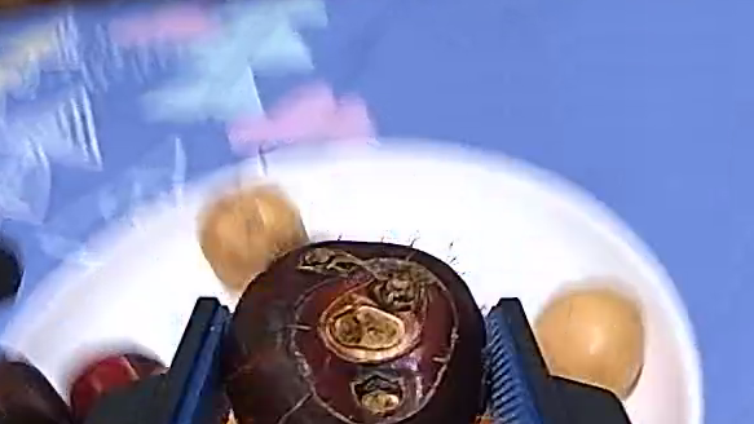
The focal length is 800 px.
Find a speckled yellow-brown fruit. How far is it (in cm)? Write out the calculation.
Pixel: (252, 220)
Endpoints: (207, 260), (288, 199)
Apparent size = √((288 - 207)² + (260 - 199)²) = 101 px
True size ≈ 4.3 cm
Depth = focal length · true size / apparent size = 800 · 4.3 / 101 = 34.1 cm
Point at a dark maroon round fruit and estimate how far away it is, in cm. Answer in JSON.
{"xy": [353, 360], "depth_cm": 10.5}
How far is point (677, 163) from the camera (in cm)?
35.6
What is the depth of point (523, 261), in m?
0.309
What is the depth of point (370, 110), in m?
0.438
